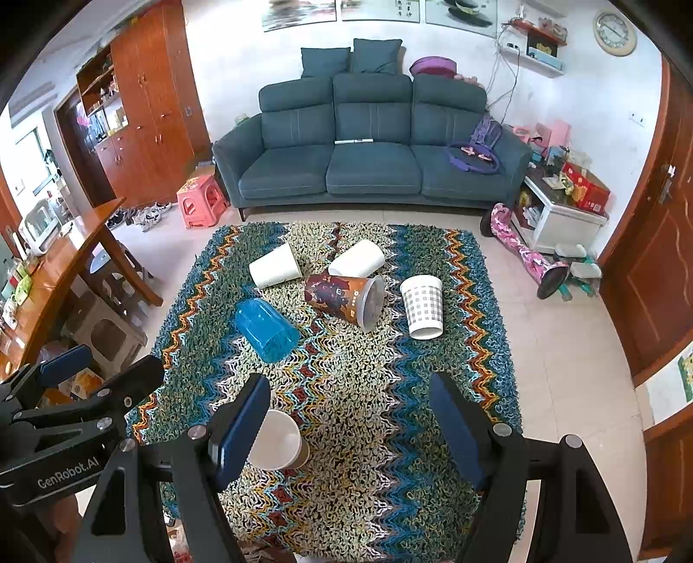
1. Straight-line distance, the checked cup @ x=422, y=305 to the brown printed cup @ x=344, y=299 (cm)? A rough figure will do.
About 12 cm, straight-line.
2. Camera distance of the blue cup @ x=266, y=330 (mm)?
I'd say 366 mm.
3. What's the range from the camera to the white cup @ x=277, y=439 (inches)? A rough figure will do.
About 10 in.
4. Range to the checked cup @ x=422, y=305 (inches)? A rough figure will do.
Around 15 in.
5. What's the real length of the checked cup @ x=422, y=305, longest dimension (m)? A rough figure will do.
I'd put the checked cup @ x=422, y=305 at 0.10 m.
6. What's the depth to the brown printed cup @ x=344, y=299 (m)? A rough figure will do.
Looks like 0.39 m.
